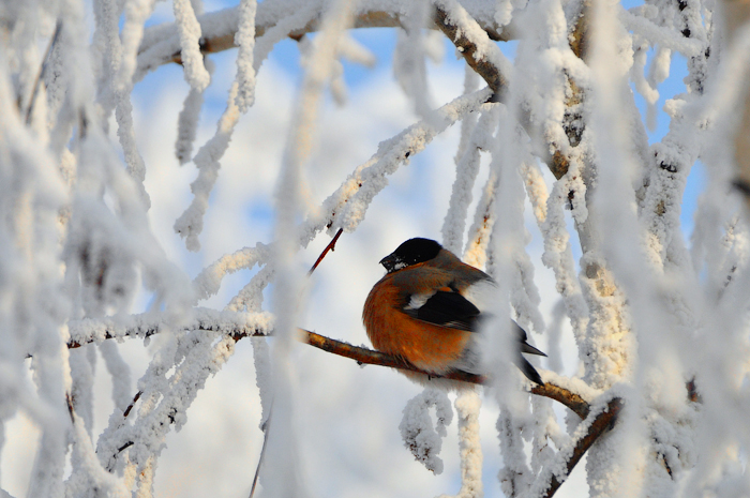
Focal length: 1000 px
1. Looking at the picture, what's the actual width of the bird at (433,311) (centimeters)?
About 8.8 centimeters across.
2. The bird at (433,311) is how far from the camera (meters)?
Around 0.757 meters.
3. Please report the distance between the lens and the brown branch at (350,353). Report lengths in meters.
Estimated at 0.579 meters.
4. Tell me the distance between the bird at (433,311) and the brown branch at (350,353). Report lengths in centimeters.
Best guess: 18.8 centimeters.
